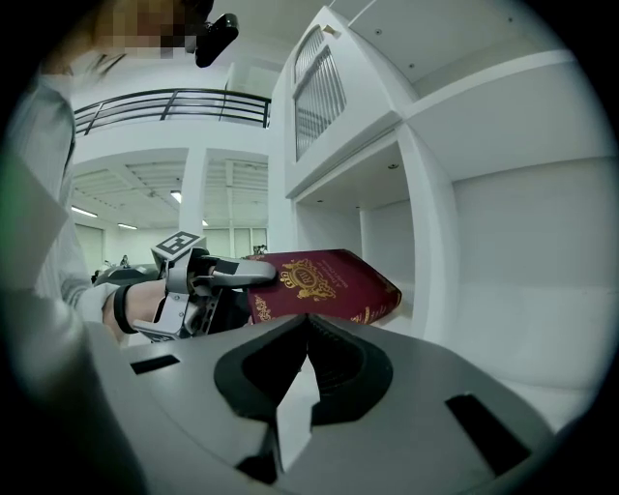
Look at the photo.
At what distance from the camera does the surface at (x=362, y=193) appear? Tell me briefly.
Answer: 289 mm.
How far apart are the surface at (x=220, y=283) and the surface at (x=263, y=187) in real space, point to point? Tell me briefly.
Answer: Close to 3088 mm.
Which of the surface at (x=220, y=283) or the surface at (x=303, y=136) is the shorter distance from the camera? Tell me briefly.
Answer: The surface at (x=220, y=283) is closest.
Quick one: depth of the surface at (x=191, y=148)? Tell me briefly.
Answer: Depth: 1209 mm.
How far is the surface at (x=305, y=119) from where the picture was taken? Tell me briefly.
Answer: Its depth is about 270 mm.
Taking the surface at (x=196, y=150) as the closer one, how much farther is the surface at (x=263, y=187)? Tell me briefly.
Answer: Around 1606 mm, I think.
